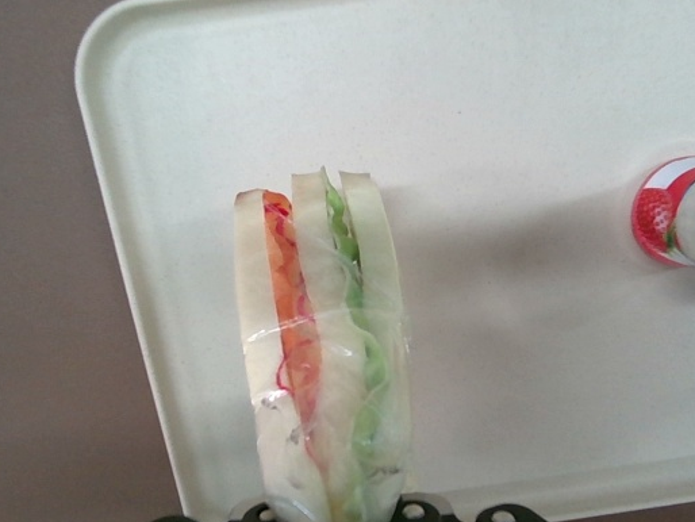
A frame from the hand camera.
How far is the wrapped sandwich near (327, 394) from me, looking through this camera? 11.4 centimetres
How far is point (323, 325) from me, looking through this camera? 12.3 centimetres
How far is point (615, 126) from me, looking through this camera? 22.9 centimetres
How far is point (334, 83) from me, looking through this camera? 22.8 centimetres
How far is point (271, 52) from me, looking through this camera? 22.6 centimetres
